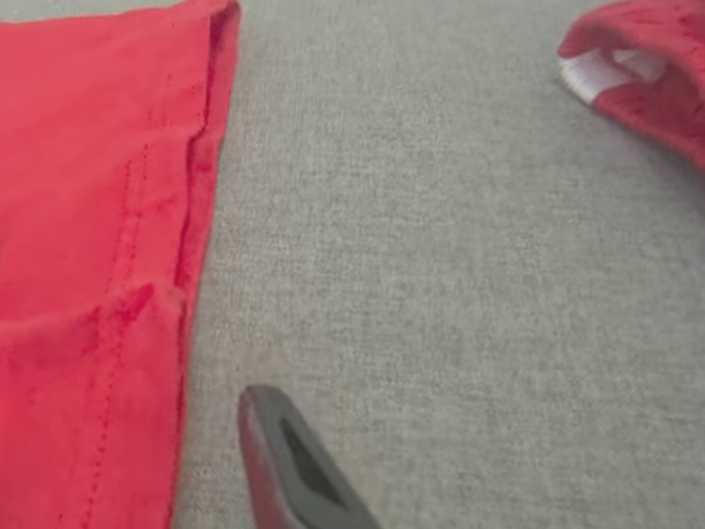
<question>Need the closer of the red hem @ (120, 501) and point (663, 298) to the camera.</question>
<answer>red hem @ (120, 501)</answer>
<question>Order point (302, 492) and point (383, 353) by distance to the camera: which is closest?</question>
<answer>point (302, 492)</answer>
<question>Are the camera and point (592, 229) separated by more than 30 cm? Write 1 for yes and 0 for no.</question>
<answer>0</answer>
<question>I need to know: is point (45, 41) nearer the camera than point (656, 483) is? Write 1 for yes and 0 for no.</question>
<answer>0</answer>
